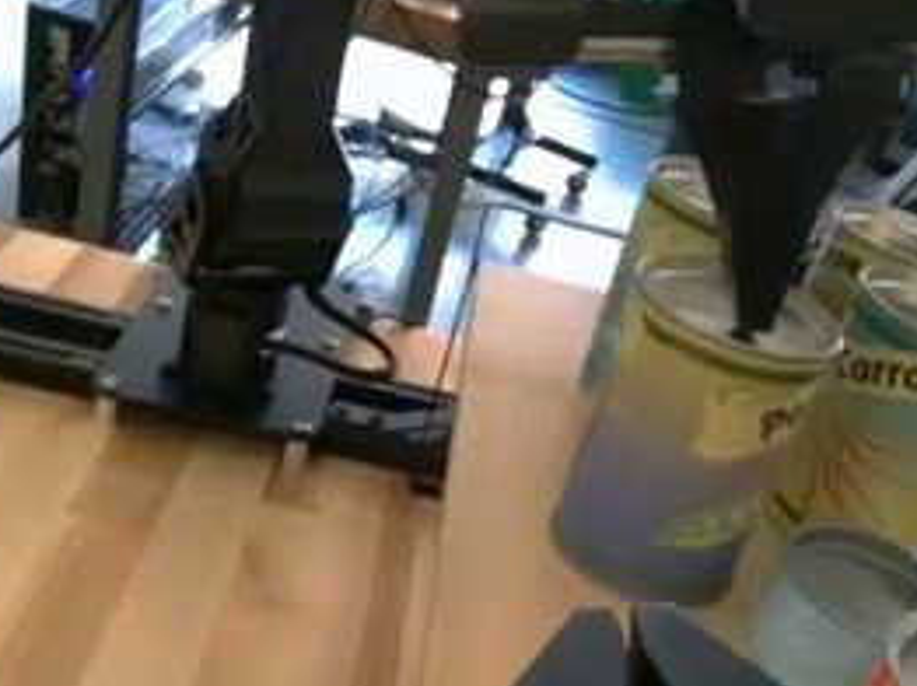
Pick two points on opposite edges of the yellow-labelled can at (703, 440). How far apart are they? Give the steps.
Real span ≈ 6.6 cm
Endpoints: (597, 389), (777, 475)
Span in the image = √((777 − 597)² + (475 − 389)²) = 199 px
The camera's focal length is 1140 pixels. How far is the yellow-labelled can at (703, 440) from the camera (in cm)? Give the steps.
Distance = focal length × real span / span in the image = 1140 × 6.6 / 199 = 37.8 cm
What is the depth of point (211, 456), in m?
0.63
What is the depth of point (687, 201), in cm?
43.2
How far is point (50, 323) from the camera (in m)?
0.68
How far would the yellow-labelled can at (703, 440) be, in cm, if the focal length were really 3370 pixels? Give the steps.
Distance = focal length × real span / span in the image = 3370 × 6.6 / 199 = 111.8 cm
